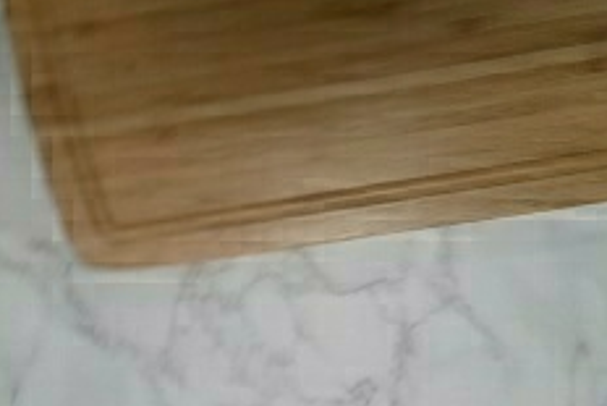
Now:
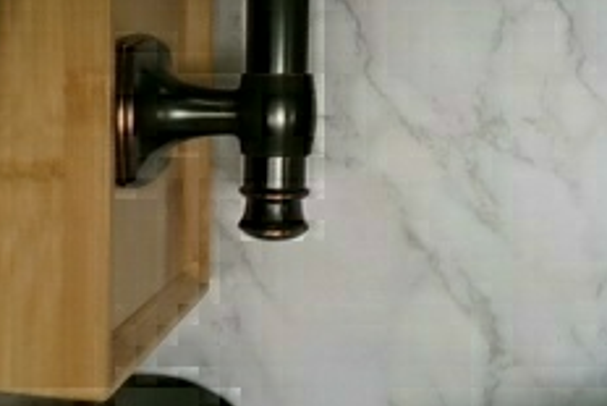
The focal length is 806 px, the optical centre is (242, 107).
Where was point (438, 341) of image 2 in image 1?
out of view
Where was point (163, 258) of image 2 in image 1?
out of view
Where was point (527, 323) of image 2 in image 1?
out of view
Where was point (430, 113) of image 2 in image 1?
out of view
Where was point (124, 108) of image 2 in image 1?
out of view
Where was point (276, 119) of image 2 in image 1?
out of view
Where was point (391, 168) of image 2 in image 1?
out of view
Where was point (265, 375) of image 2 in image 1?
out of view
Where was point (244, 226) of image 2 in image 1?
out of view
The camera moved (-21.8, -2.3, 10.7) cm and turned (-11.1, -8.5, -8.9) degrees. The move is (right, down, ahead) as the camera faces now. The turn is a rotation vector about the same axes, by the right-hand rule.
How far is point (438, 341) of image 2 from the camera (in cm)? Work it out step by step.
In image 1: out of view, so can't triangulate
Depth by eye ~ 35.3 cm
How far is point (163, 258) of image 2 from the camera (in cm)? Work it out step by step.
In image 1: out of view, so can't triangulate
Depth by eye ~ 31.7 cm
